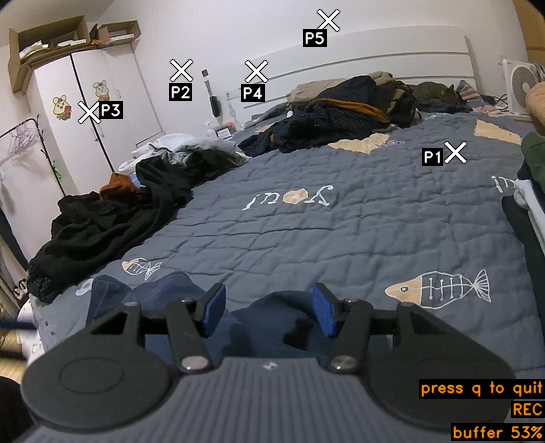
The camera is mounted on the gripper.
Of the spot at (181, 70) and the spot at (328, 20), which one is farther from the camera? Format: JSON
{"answer": "spot at (181, 70)"}
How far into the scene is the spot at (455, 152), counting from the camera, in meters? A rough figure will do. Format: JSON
{"answer_m": 0.5}
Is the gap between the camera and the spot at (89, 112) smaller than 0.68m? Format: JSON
{"answer": false}
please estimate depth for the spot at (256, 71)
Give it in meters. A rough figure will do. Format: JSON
{"answer_m": 1.7}
